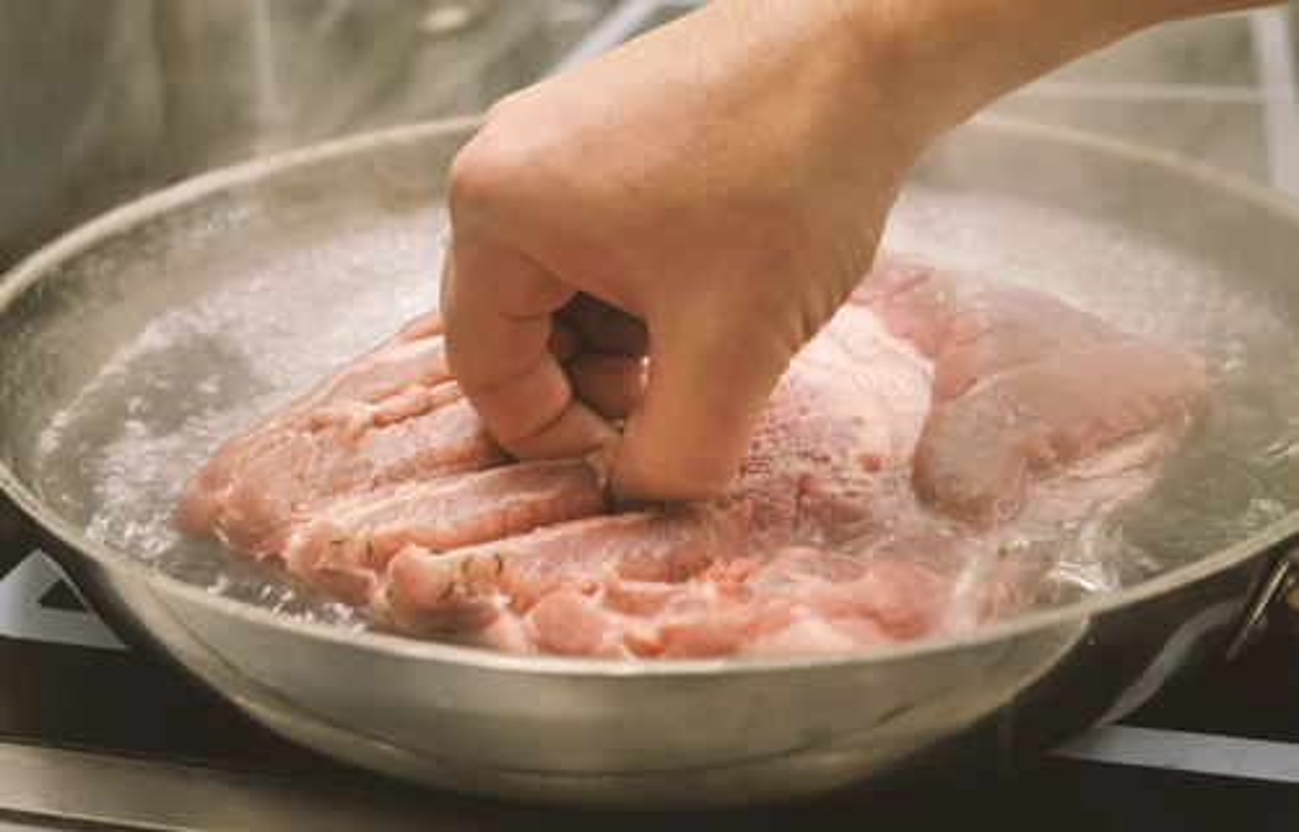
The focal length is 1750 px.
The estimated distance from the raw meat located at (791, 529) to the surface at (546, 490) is 62 mm.
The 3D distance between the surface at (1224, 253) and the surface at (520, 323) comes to 281 mm.
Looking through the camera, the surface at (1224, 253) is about 576 mm away.
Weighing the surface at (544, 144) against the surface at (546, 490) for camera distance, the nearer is the surface at (544, 144).
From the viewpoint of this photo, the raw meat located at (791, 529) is 438 mm away.
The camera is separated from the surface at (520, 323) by 404 mm.
